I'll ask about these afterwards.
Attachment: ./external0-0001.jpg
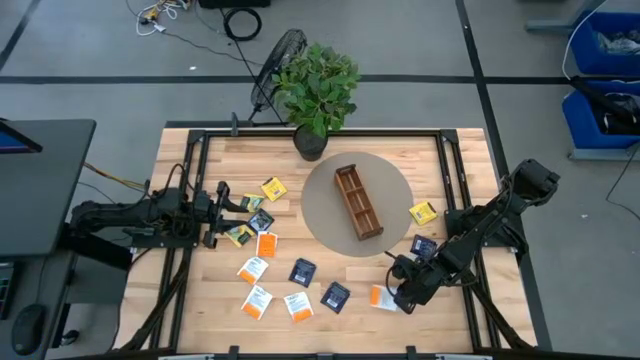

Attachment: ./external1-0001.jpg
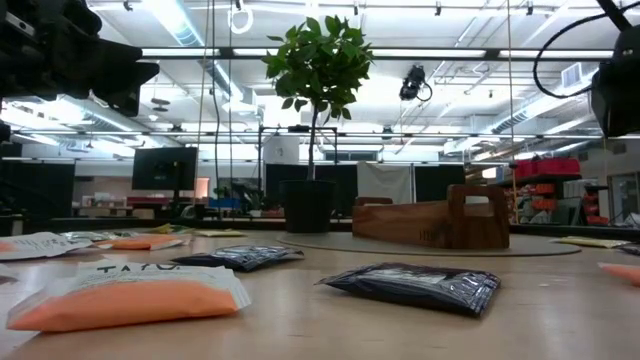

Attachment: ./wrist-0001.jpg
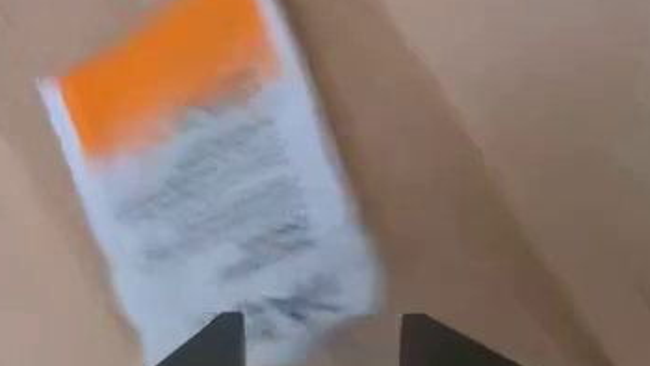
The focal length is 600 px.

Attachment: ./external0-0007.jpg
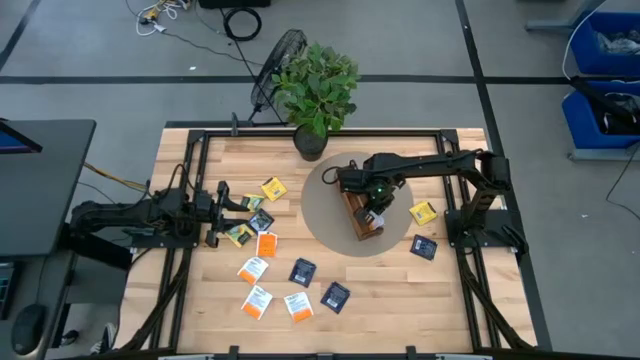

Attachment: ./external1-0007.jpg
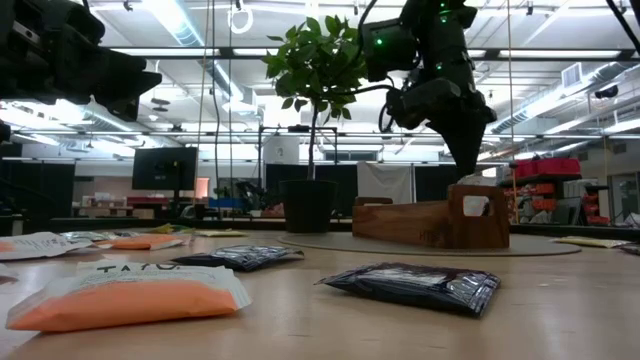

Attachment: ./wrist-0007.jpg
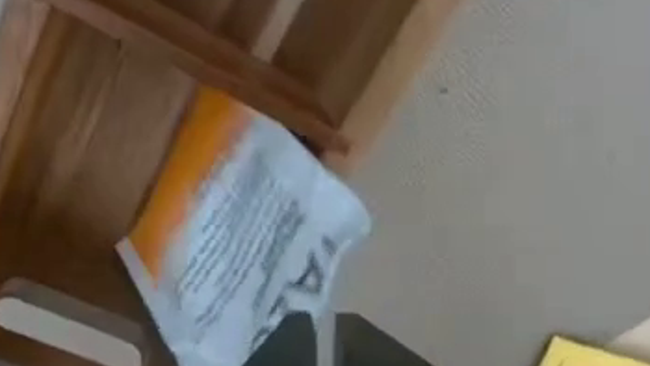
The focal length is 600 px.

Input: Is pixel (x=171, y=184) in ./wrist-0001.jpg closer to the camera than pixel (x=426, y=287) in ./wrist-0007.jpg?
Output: yes
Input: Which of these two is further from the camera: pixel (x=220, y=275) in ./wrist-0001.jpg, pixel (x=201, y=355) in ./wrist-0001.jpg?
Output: pixel (x=220, y=275) in ./wrist-0001.jpg
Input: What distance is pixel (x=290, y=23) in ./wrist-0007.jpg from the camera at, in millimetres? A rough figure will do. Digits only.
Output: 166
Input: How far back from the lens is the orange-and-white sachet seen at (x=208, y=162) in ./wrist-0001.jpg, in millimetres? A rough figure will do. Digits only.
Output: 133
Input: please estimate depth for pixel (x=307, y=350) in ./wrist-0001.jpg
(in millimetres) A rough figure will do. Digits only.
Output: 130
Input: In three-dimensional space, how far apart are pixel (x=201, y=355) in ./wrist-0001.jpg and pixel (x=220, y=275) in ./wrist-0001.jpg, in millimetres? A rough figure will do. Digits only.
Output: 54
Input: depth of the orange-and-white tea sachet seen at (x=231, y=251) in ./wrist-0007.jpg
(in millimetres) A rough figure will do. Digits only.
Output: 140
